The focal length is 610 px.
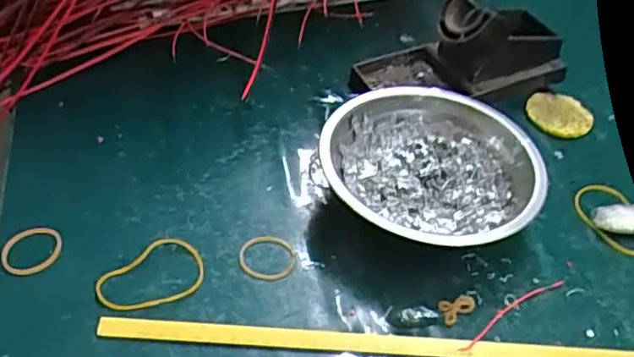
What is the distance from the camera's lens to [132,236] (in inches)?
13.52

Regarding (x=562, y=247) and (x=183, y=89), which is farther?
(x=183, y=89)

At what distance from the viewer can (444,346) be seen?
306mm

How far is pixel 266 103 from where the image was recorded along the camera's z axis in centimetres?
43.3

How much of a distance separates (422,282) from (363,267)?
0.110 feet

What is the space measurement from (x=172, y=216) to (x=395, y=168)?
0.141m

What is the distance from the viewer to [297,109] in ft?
1.407

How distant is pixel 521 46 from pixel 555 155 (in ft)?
0.261

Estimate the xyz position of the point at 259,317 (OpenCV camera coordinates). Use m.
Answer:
(-0.030, 0.071, 0.313)

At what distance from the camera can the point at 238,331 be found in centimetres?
30.1

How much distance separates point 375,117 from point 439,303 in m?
0.129

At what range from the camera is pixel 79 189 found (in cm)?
36.3

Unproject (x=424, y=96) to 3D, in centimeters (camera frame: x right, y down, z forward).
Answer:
(7.0, -5.3, 39.6)

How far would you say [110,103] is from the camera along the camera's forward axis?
42.1 cm

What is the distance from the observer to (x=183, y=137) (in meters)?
0.400

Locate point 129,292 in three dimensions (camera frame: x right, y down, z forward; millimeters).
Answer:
(-96, 58, 313)

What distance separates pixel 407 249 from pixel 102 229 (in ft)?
0.566

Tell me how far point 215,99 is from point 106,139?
80 millimetres

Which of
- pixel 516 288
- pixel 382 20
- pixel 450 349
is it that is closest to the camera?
pixel 450 349

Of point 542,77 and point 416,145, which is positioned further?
point 542,77

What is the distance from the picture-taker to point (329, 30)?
0.521m

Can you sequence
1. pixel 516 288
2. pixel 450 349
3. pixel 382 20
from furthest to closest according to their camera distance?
pixel 382 20 → pixel 516 288 → pixel 450 349

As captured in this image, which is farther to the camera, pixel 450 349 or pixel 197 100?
pixel 197 100
